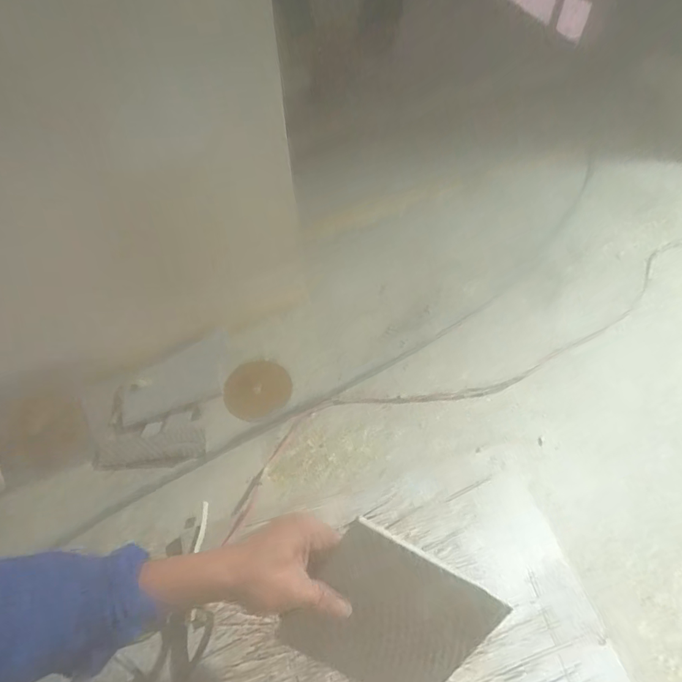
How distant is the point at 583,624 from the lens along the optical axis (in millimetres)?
472

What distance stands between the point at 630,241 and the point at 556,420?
485 mm

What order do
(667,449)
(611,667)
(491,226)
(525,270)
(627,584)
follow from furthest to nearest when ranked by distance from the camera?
(491,226), (525,270), (667,449), (627,584), (611,667)

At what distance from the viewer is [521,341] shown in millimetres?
725

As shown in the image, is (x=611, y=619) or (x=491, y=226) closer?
(x=611, y=619)

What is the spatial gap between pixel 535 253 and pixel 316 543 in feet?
2.352

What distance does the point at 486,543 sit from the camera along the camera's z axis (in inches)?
20.61

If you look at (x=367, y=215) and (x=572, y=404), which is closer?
(x=572, y=404)

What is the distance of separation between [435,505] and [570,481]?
18.8cm

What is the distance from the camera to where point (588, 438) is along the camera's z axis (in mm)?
620

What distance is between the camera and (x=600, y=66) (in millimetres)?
1128

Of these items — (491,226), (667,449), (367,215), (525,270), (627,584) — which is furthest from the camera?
(367,215)

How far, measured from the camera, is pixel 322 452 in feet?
2.021

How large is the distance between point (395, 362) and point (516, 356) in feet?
0.639

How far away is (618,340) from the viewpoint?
0.728 meters

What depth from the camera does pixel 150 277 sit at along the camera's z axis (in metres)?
0.531

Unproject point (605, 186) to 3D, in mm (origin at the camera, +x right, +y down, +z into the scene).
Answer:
(598, -350, 1003)

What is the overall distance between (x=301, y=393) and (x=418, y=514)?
0.241 metres

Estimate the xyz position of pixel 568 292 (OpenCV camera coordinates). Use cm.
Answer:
(40.7, -8.7, 79.3)

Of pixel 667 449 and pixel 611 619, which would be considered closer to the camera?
pixel 611 619

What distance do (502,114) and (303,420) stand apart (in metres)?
0.927

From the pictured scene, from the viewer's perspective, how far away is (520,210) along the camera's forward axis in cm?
94.3

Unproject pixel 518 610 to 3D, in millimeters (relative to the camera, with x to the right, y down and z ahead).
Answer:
(192, 292, 479)
